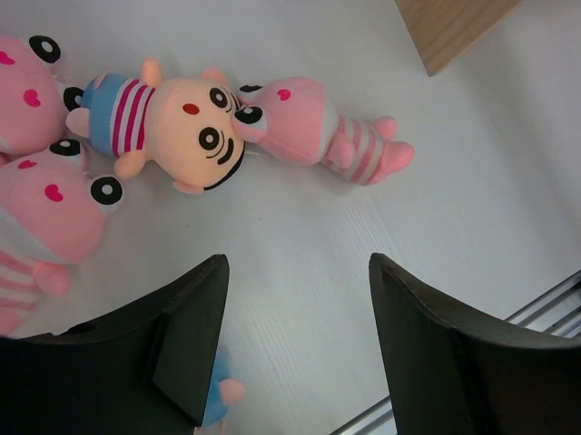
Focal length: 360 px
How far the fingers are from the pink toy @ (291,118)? Approximately 23.7 cm.
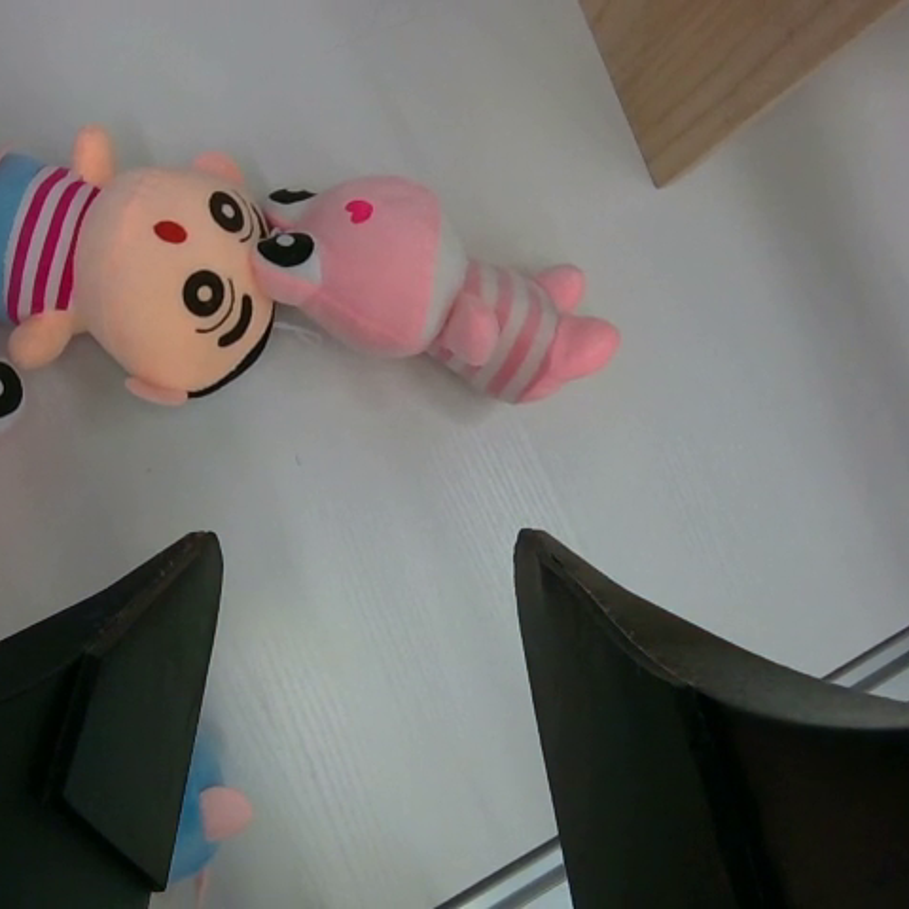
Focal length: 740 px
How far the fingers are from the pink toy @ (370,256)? Approximately 24.5 cm.
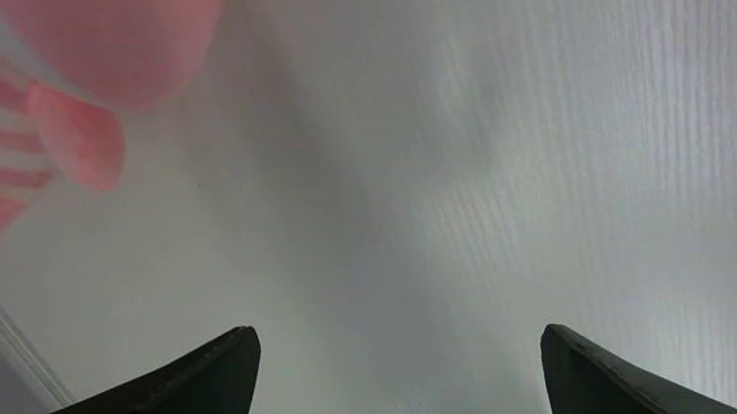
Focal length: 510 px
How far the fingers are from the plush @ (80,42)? Approximately 12.2 cm.
